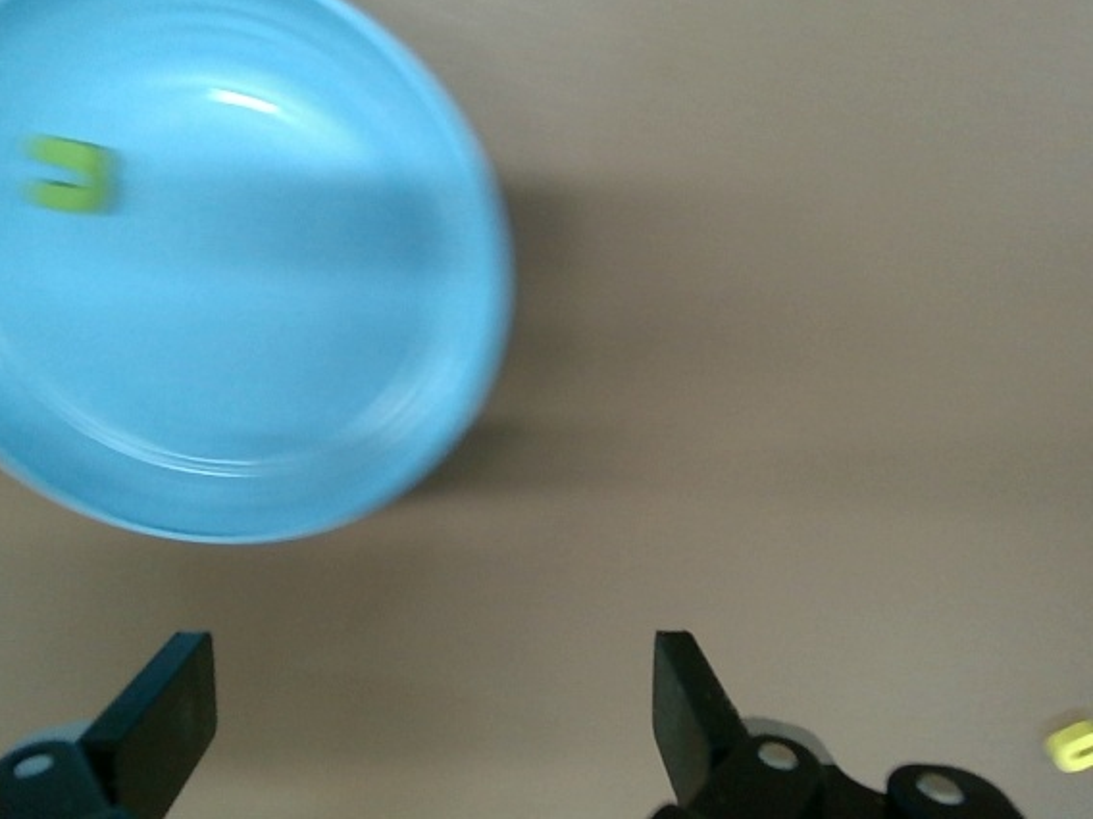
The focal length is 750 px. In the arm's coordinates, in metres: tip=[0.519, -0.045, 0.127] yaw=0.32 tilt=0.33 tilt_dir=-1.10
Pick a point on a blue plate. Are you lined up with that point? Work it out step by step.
Blue plate: pixel (189, 247)
Where the gripper would land: (437, 408)
Gap right in the image: about -0.084 m
Gap up in the image: about 0.058 m
Image right, in the arm's axes = (cos(yaw), sin(yaw)) = (cos(0.32), sin(0.32)) = (0.949, 0.315)
Image up, in the arm's axes = (-sin(yaw), cos(yaw)) = (-0.315, 0.949)
Move = gap right * image right + gap up * image up = -0.084 * (0.949, 0.315) + 0.058 * (-0.315, 0.949) = (-0.098, 0.029) m
New position = tip + move = (0.519, -0.045) + (-0.098, 0.029) = (0.421, -0.016) m
Length of the move = sqrt((-0.098)^2 + 0.029^2) = 0.102 m
Lined up (within 0.02 m)? 0.102 >= 0.02, so no
